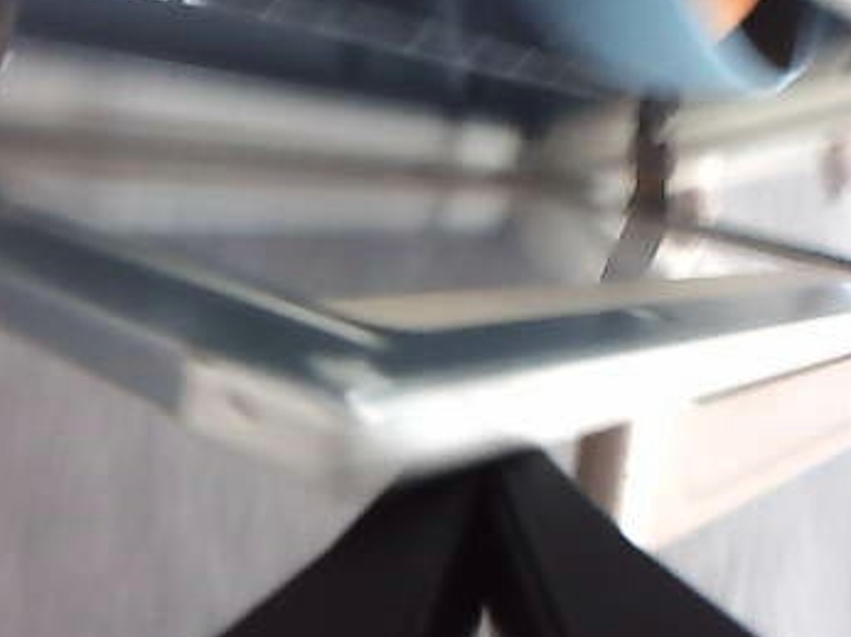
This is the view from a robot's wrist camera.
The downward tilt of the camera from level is 38°.
